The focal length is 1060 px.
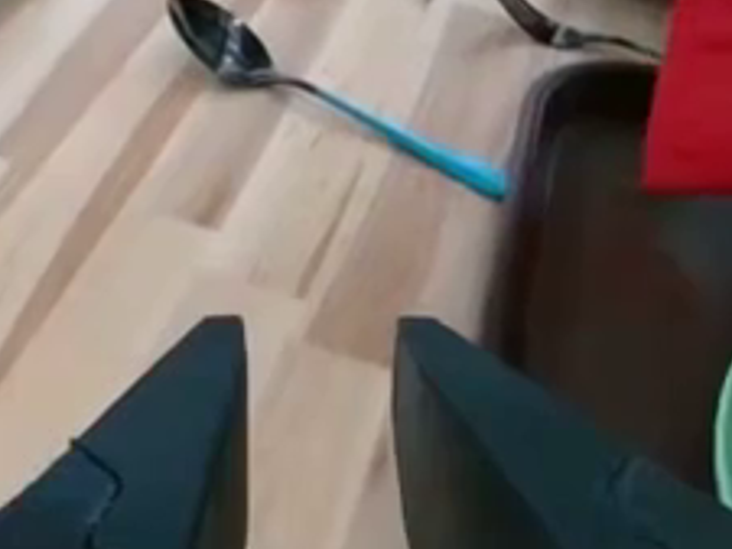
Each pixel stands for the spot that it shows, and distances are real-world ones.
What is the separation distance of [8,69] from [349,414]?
0.26 m

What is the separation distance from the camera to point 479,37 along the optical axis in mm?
603

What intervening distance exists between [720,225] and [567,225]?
0.244ft

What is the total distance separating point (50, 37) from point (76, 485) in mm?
514

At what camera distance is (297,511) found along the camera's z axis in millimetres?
367

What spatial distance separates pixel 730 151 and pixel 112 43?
1.013 ft

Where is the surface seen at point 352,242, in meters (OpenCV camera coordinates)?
(-0.007, -0.015, 0.467)

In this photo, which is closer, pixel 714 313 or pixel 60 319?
pixel 60 319

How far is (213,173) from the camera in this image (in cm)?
48.4

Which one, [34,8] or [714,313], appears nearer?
[714,313]

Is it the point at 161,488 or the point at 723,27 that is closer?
the point at 161,488

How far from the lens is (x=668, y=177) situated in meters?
0.49

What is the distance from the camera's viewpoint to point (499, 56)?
0.59 meters

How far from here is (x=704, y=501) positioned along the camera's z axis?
73 millimetres

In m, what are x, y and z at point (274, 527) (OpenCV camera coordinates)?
(-0.032, 0.085, 0.362)

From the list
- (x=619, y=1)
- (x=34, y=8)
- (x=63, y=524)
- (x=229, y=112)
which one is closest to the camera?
(x=63, y=524)

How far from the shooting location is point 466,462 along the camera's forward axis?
0.275 ft

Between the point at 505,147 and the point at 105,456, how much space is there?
47.4 cm

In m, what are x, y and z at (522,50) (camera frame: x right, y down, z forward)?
(0.086, -0.127, 0.601)

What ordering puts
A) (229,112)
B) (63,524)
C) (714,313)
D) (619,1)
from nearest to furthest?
(63,524) → (714,313) → (229,112) → (619,1)

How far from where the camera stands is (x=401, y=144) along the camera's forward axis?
520 mm

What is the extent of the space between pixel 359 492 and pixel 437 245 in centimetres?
13.6

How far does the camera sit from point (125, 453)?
7.4cm
